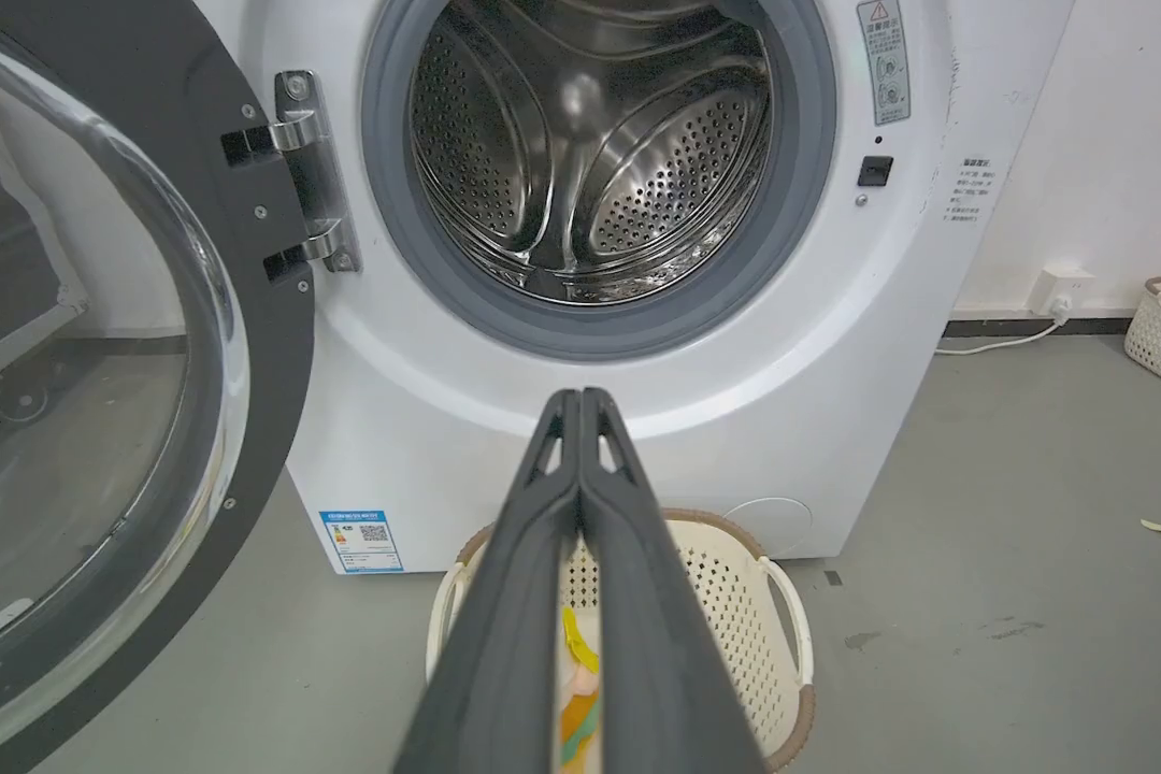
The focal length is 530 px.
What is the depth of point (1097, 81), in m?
0.81
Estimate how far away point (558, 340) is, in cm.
46.4
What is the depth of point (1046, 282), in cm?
101.2
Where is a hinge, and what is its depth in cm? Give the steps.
Pixel: (300, 132)
Edges: (278, 74), (324, 266)
Apparent size = sqrt((324 - 278)**2 + (266 - 74)**2) = 197 px
True size ~ 12.7 cm
Distance = focal length * true size / apparent size = 530 * 12.7 / 197 = 34.2 cm
